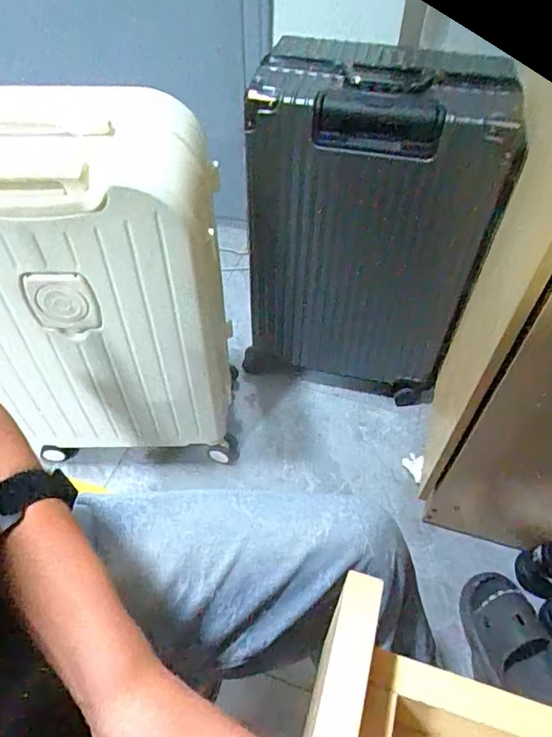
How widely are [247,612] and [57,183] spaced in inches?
20.25

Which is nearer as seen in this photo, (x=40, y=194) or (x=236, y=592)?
(x=236, y=592)

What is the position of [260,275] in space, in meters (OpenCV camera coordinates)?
(-0.034, -0.203, 1.111)

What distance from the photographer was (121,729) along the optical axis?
23.1 centimetres

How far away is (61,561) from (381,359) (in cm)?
96.8

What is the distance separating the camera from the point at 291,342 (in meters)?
1.196

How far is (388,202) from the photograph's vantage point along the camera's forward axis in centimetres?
88.1

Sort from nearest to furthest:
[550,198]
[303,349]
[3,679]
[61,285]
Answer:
[3,679] < [61,285] < [550,198] < [303,349]

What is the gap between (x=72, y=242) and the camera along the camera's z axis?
65.3cm

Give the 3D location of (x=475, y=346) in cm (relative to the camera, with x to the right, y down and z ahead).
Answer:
(40.0, -4.4, 101.3)

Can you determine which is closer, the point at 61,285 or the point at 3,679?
the point at 3,679

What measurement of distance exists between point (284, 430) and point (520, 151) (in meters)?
0.694

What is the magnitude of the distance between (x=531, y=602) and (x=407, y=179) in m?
0.743

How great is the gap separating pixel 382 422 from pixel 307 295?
0.331 metres

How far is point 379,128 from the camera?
789mm

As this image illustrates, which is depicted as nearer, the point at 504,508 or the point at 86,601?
the point at 86,601

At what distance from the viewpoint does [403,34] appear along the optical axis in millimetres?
967

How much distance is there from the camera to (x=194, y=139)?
697 mm

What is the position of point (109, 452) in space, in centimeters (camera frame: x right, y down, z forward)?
(-35.1, 17.6, 106.5)

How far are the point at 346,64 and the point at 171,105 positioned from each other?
30.0cm

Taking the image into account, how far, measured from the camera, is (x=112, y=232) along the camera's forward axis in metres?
0.645

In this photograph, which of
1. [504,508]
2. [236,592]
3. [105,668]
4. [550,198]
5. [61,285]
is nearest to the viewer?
[105,668]

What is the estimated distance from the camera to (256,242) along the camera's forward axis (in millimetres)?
1046
